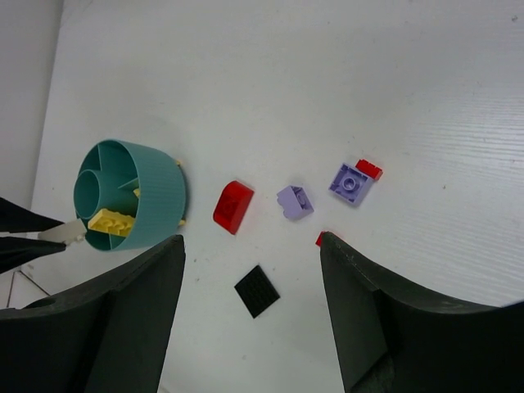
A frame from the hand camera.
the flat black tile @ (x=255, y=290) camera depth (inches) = 15.7
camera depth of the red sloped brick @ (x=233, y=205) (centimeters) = 40.0
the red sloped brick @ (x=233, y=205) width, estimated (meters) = 0.037
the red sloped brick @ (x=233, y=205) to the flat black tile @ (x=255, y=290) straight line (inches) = 4.2
